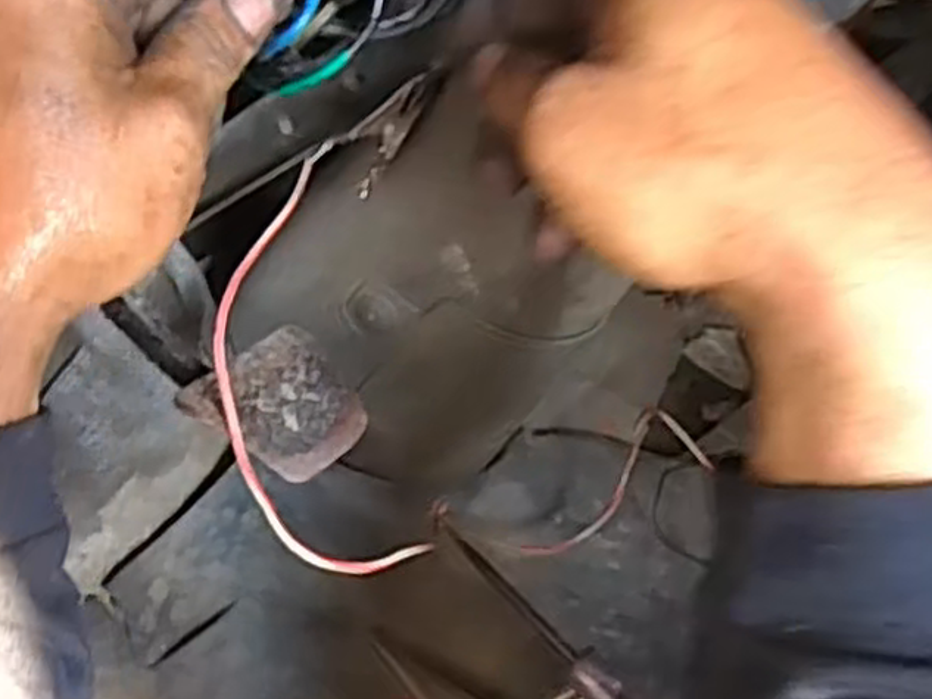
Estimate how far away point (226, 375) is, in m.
0.33
